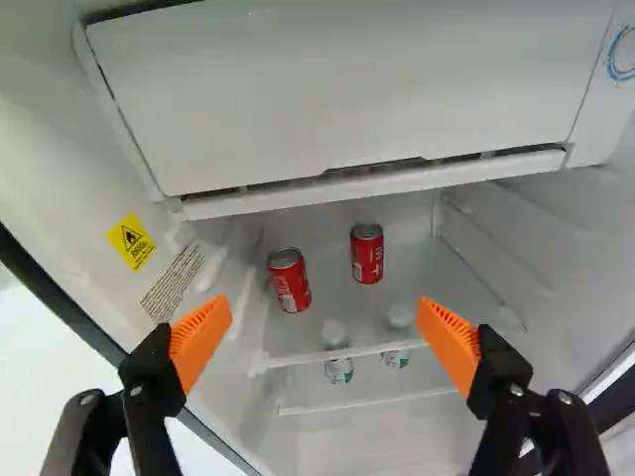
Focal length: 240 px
| sensor-to-point (227, 295) distance | 11 in |
| the yellow rectangular sticker located at (130, 241) depth estimate | 6 in |
| point (140, 222) camera distance | 7 in |
| range to point (412, 415) | 22 in |
| point (412, 415) → the yellow rectangular sticker located at (130, 241) length | 26 in |
| point (460, 197) depth estimate | 18 in |
| est. distance point (140, 222) to point (227, 295) | 6 in |
| depth at point (566, 388) | 11 in |
